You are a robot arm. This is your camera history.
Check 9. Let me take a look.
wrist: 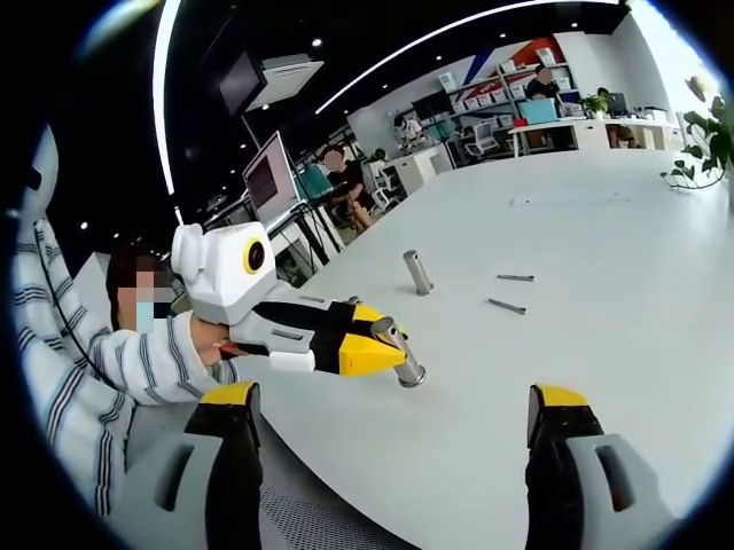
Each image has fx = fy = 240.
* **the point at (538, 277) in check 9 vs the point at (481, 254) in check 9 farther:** the point at (481, 254) in check 9
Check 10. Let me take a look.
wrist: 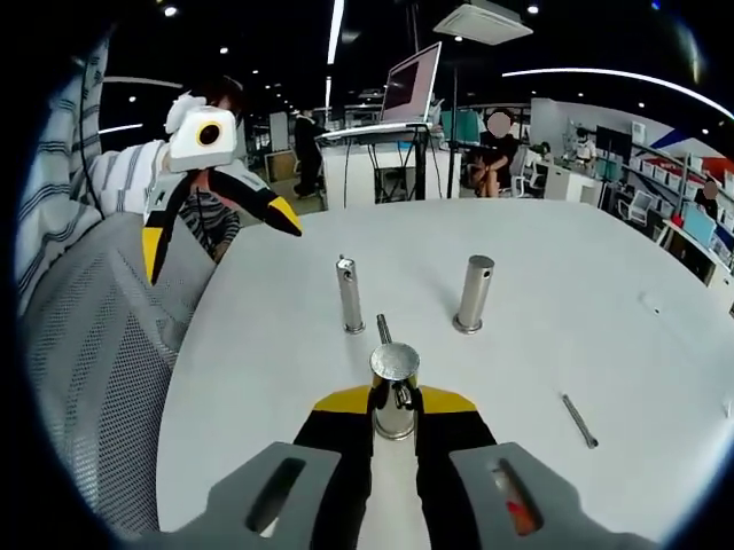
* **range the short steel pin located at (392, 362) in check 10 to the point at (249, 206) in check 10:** 22.2 centimetres
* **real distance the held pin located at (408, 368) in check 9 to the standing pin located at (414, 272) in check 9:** 16.6 centimetres
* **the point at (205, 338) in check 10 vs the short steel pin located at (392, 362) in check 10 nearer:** the short steel pin located at (392, 362) in check 10
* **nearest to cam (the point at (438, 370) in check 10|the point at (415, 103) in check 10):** the point at (438, 370) in check 10
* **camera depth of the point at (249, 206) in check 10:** 22.0 centimetres
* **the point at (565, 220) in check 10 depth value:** 45.9 centimetres
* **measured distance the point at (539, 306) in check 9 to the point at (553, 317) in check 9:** 2.5 centimetres
